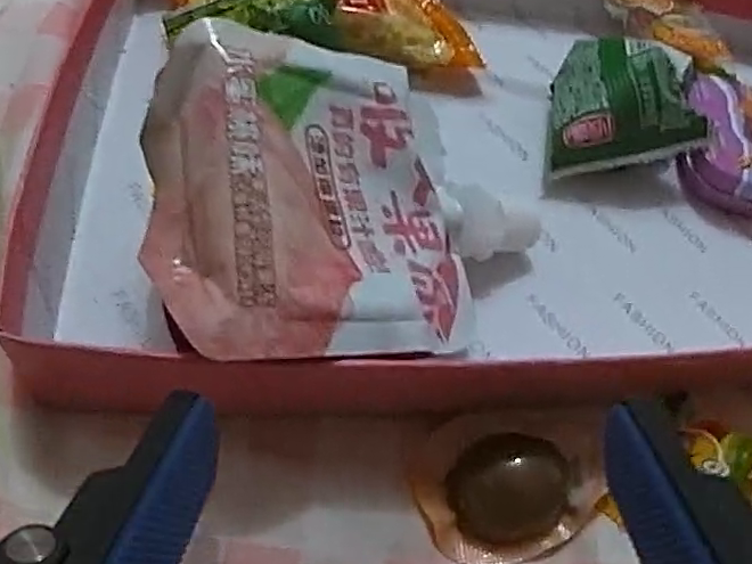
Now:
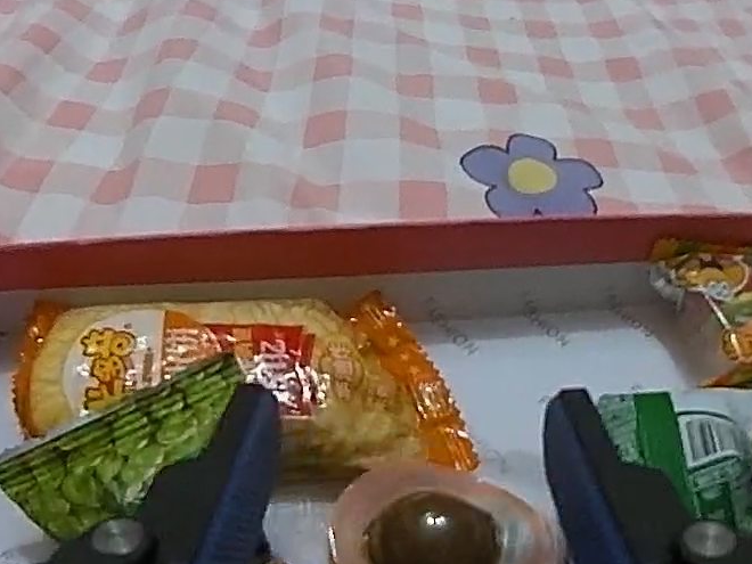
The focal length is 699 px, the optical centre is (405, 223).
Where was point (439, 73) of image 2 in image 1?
out of view
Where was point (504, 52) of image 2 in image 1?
out of view
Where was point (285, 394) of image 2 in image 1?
[366, 1]
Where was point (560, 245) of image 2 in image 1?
out of view
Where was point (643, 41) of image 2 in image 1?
out of view
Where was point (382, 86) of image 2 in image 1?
out of view
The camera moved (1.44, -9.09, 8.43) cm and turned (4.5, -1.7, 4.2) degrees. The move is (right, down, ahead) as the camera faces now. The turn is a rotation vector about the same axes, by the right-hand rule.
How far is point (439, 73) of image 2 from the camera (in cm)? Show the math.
Same point in image 1: out of view, so can't triangulate
Depth ≈ 29.1 cm
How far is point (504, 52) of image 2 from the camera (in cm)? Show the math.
Same point in image 1: out of view, so can't triangulate
Depth ≈ 32.3 cm
